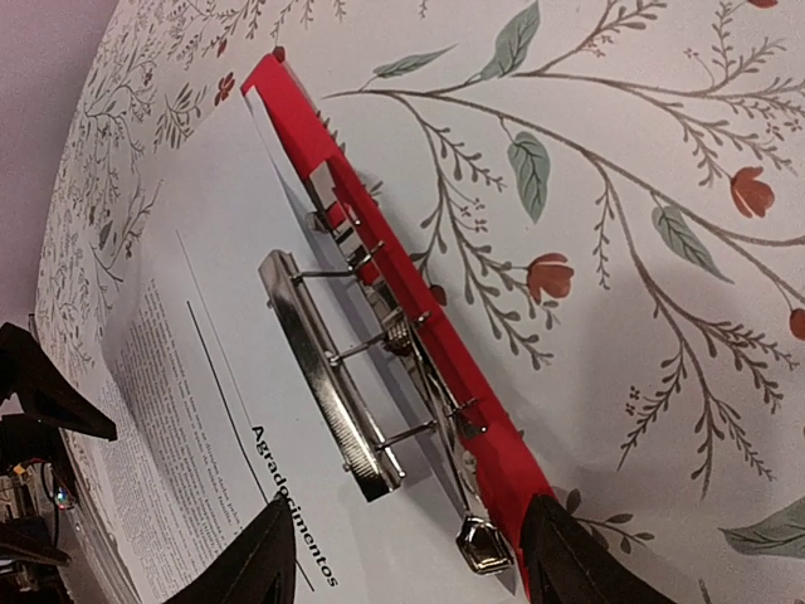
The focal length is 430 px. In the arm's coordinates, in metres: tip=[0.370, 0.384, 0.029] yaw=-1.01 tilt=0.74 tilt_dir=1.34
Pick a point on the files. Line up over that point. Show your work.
Files: at (176, 365)
Going straight down, the gripper lands at: (441, 498)
Gap right in the image ≈ -0.138 m
Gap up in the image ≈ 0.029 m
Image right, in the arm's axes = (cos(yaw), sin(yaw)) = (cos(-1.01), sin(-1.01)) = (0.532, -0.847)
Image up, in the arm's axes = (-sin(yaw), cos(yaw)) = (0.847, 0.532)
Move = gap right × image right + gap up × image up = -0.138 × (0.532, -0.847) + 0.029 × (0.847, 0.532) = (-0.049, 0.132) m
Target = tip + move = (0.370, 0.384) + (-0.049, 0.132) = (0.321, 0.516) m
Distance to move = √((-0.049)² + 0.132²) = 0.141 m
Already lined up (within 0.02 m)? 0.141 ≥ 0.02, so no
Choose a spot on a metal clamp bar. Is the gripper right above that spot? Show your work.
Metal clamp bar: at (327, 378)
Going straight down, the gripper lands at: (441, 498)
Gap right in the image ≈ -0.018 m
Gap up in the image ≈ 0.034 m
Image right, in the arm's axes = (cos(yaw), sin(yaw)) = (cos(-1.01), sin(-1.01)) = (0.532, -0.847)
Image up, in the arm's axes = (-sin(yaw), cos(yaw)) = (0.847, 0.532)
Move = gap right × image right + gap up × image up = -0.018 × (0.532, -0.847) + 0.034 × (0.847, 0.532) = (0.019, 0.033) m
Target = tip + move = (0.370, 0.384) + (0.019, 0.033) = (0.389, 0.417) m
Distance to move = √(0.019² + 0.033²) = 0.038 m
Lined up (within 0.02 m)? 0.038 ≥ 0.02, so no
